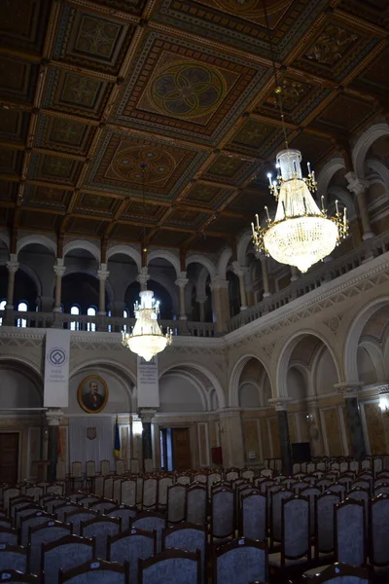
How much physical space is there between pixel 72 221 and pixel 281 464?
39.3 feet

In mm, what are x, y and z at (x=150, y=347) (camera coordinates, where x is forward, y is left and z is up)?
(13922, 1240, -1566)

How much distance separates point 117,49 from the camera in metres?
11.0

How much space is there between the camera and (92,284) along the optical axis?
2300 centimetres

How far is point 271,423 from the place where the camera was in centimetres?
2112

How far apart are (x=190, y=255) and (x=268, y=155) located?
25.0ft

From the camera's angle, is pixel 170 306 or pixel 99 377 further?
pixel 170 306

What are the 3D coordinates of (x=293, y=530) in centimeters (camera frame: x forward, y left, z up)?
(604, -120, -290)

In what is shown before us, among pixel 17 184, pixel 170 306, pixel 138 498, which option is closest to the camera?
pixel 138 498

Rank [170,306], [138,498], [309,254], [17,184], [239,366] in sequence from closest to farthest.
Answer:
[309,254] → [138,498] → [17,184] → [239,366] → [170,306]

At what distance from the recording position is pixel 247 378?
21.9m

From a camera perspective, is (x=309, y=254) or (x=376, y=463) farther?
(x=376, y=463)

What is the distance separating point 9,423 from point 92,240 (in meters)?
7.90

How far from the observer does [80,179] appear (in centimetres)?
1611

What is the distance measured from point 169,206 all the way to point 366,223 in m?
7.19

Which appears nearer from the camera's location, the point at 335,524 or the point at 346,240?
the point at 335,524

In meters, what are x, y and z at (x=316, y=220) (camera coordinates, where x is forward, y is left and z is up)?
(8.25, -2.03, 1.19)

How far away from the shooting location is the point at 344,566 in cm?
321

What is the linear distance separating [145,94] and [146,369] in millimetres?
10470

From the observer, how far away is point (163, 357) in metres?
20.0

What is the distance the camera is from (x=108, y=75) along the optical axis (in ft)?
38.0

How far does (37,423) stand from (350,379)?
12.2 m

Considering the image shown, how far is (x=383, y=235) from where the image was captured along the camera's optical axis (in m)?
13.3
